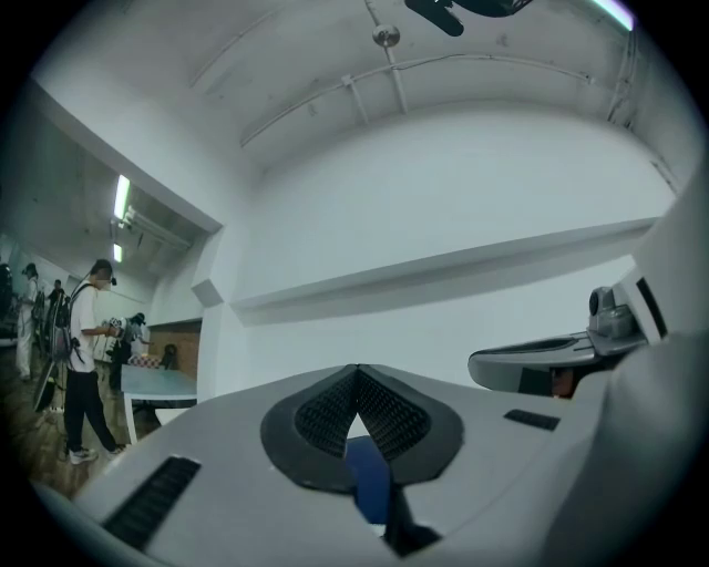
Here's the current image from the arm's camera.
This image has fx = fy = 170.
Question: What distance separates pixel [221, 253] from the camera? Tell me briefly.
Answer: 108.0 cm, roughly.

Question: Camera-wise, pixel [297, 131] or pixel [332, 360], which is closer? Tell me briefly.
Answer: Pretty sure it's pixel [332, 360].

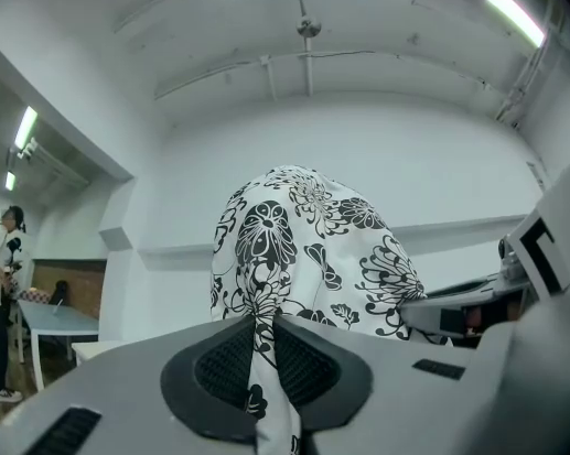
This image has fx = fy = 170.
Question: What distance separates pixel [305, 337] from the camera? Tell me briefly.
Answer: 7.2 cm, roughly.

